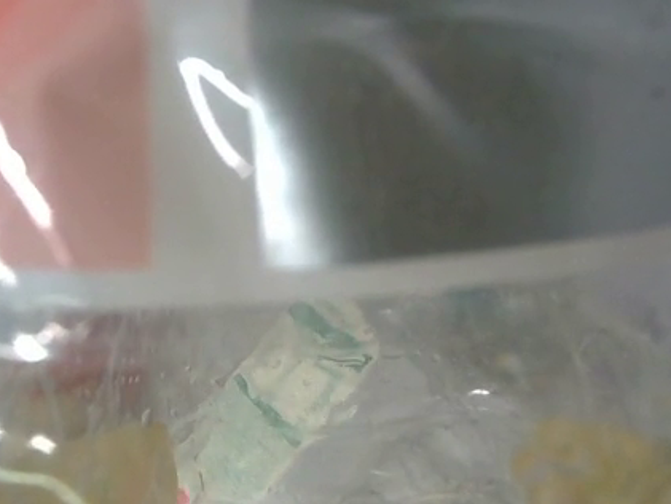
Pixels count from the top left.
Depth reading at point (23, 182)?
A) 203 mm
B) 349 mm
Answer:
B) 349 mm
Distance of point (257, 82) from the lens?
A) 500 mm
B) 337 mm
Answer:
B) 337 mm
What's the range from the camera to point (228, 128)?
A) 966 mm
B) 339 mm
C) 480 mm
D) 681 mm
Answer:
B) 339 mm
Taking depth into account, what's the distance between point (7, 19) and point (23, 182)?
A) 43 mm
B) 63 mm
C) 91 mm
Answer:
C) 91 mm
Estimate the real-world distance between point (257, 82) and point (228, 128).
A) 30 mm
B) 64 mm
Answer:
A) 30 mm
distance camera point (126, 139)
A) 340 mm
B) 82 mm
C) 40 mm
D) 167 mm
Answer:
A) 340 mm
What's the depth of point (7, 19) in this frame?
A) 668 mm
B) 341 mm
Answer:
B) 341 mm
